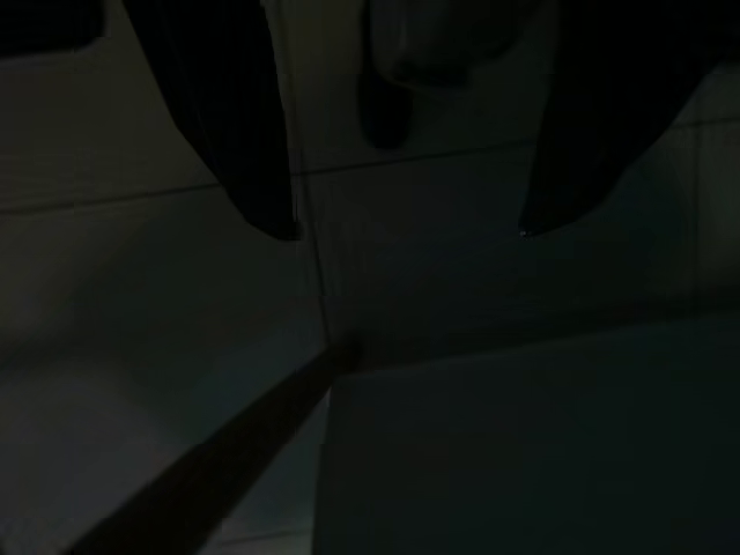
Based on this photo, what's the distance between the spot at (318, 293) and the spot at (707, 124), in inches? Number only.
24.1
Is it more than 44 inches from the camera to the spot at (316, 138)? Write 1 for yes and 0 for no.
0
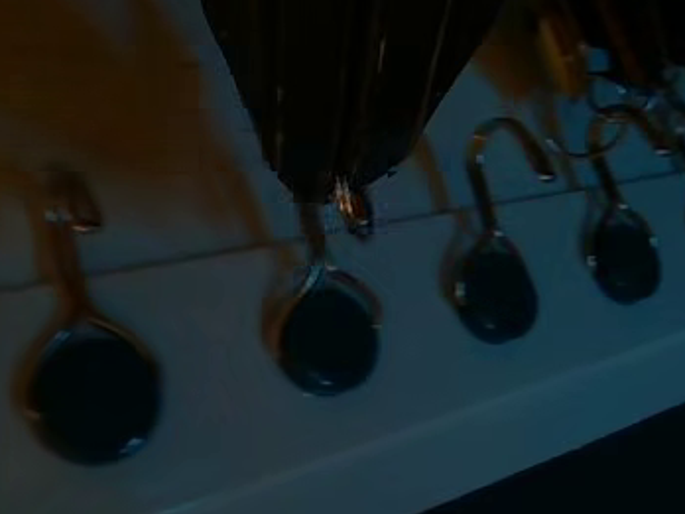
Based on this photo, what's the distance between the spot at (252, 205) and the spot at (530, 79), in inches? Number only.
3.3
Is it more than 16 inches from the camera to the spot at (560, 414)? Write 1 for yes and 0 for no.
0
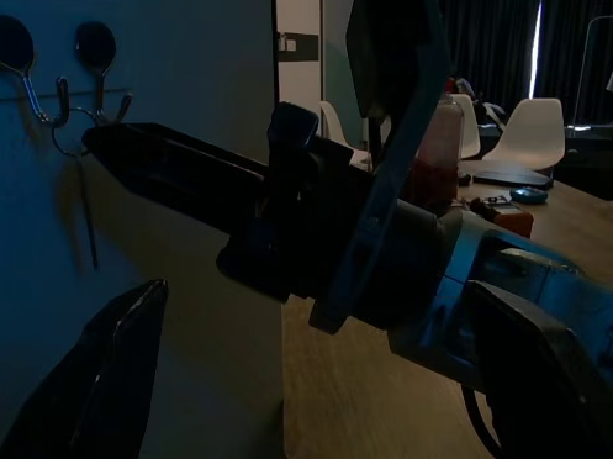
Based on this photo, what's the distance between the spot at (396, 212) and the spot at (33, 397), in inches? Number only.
5.3
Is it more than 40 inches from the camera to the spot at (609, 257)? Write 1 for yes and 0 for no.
0
